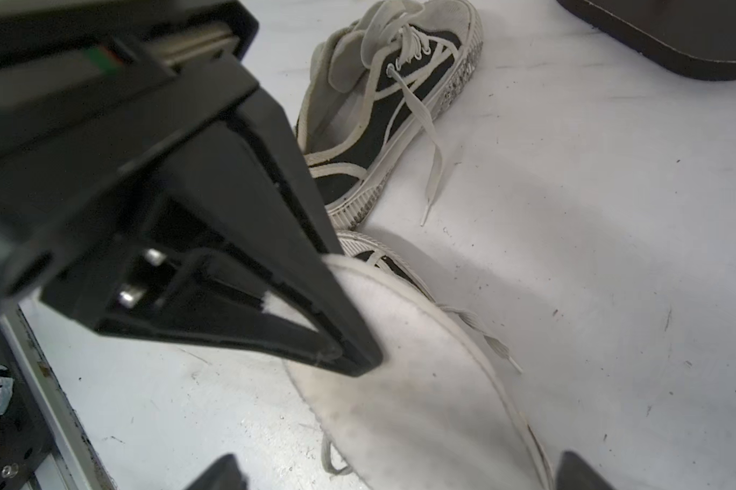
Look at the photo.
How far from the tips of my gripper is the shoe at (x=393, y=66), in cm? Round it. 26 centimeters
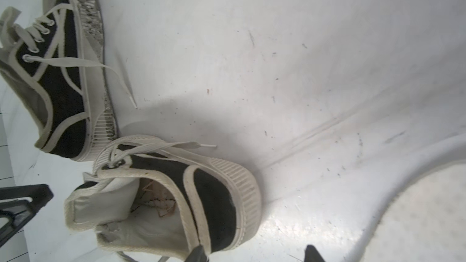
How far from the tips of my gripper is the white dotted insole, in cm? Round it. 15 centimeters
